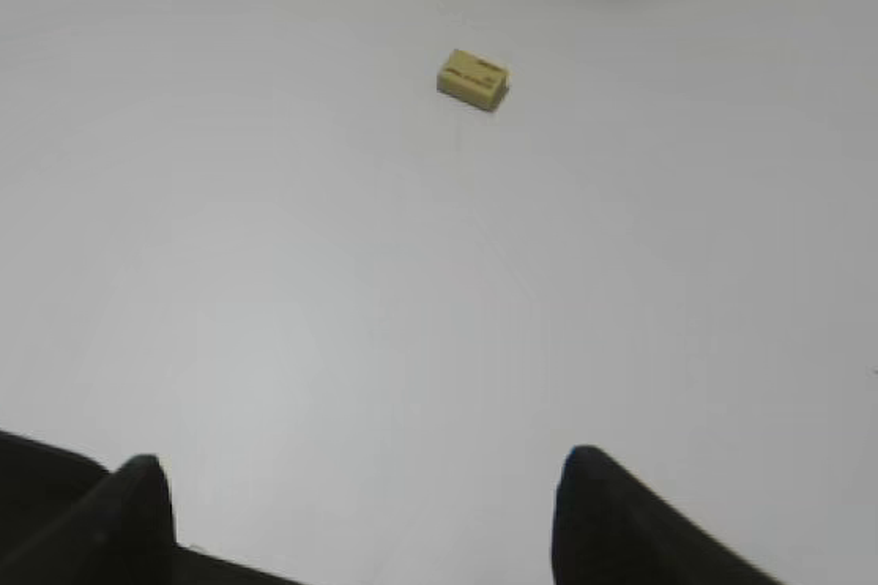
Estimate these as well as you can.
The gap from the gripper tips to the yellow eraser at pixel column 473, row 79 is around 0.325 m.
